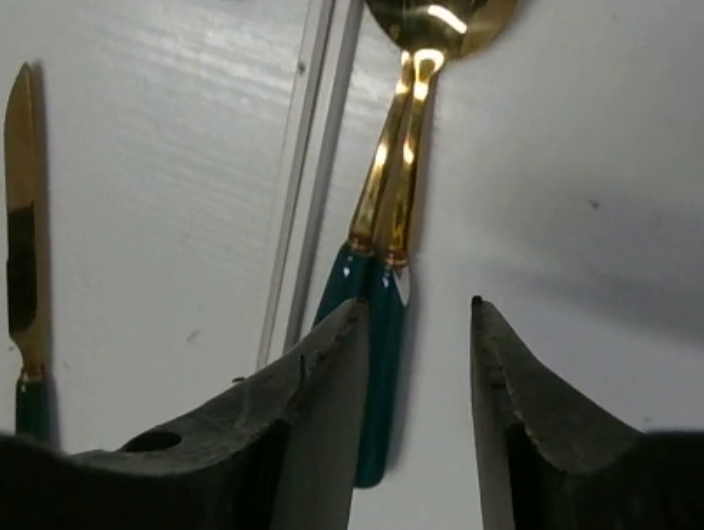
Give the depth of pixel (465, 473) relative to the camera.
About 222mm.
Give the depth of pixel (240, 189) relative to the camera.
About 206mm.
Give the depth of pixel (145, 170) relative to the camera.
About 215mm.
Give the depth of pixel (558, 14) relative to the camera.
About 155mm.
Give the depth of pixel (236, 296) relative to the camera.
About 223mm.
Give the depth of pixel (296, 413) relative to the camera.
About 86mm.
